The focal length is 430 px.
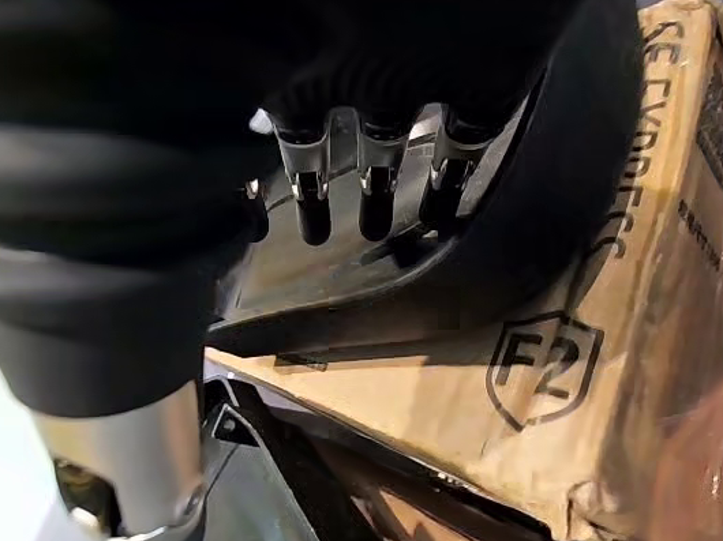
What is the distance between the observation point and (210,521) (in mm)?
210

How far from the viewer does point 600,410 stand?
0.295ft

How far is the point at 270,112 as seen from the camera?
77 mm

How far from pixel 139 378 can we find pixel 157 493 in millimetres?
27

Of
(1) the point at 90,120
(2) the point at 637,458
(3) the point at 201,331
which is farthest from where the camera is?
(2) the point at 637,458

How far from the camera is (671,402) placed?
96mm

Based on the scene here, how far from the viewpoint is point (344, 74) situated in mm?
64

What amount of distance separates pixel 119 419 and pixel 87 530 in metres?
0.029

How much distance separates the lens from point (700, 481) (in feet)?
0.330

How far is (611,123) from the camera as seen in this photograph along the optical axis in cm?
10.4

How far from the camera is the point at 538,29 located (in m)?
0.061

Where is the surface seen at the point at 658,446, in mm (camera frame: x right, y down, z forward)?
(65, 39, 94)

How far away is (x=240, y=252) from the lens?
6.6 cm

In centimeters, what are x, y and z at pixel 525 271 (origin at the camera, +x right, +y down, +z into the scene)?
(4.0, 0.1, 10.6)

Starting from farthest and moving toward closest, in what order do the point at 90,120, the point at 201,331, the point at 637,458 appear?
1. the point at 637,458
2. the point at 201,331
3. the point at 90,120

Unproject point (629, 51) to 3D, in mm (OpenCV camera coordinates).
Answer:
(61, -50, 104)

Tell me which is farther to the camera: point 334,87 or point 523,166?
point 523,166

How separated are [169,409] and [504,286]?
7.9 cm

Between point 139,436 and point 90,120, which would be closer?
point 90,120

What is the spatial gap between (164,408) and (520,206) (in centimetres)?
8.2

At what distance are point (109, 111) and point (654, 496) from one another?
12.0 cm
